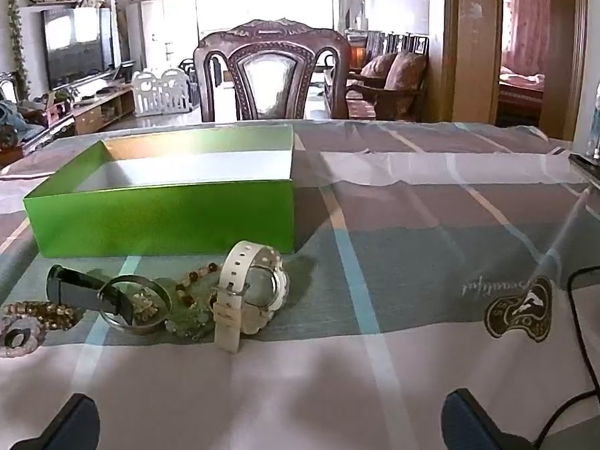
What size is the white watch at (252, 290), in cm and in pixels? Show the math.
Actual size ≈ 6.2 cm
Edge pixels: (243, 333), (263, 245)
Size in the image = √((263 − 243)² + (333 − 245)²) = 90 px
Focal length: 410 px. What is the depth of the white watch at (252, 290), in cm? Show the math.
Distance = focal length × actual size ÷ size in the image = 410 × 6.2 ÷ 90 = 28.2 cm
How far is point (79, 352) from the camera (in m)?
0.282
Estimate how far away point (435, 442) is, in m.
0.210
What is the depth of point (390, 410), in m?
0.232
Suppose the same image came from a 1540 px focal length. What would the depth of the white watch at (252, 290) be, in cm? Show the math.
Distance = focal length × actual size ÷ size in the image = 1540 × 6.2 ÷ 90 = 106.1 cm
